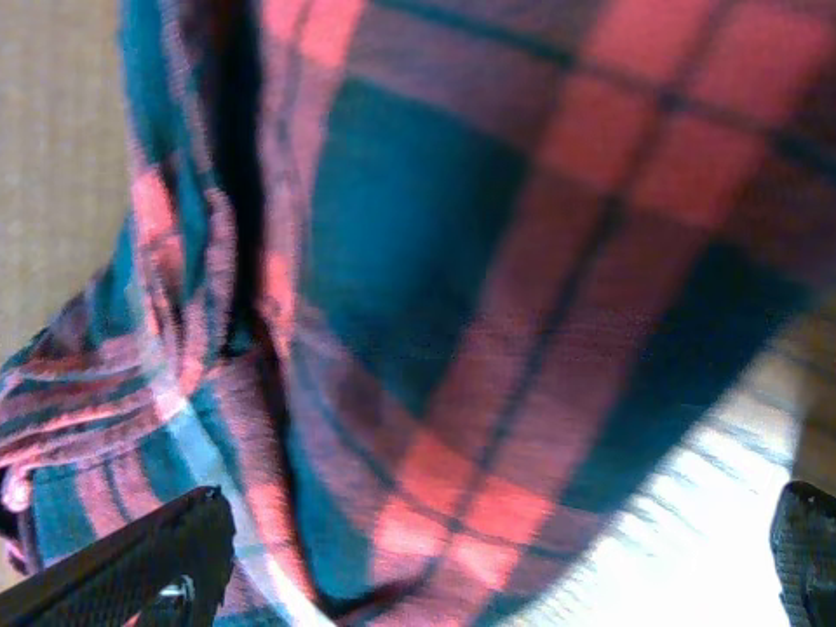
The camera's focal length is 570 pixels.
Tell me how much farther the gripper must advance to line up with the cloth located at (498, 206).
~3.0 centimeters
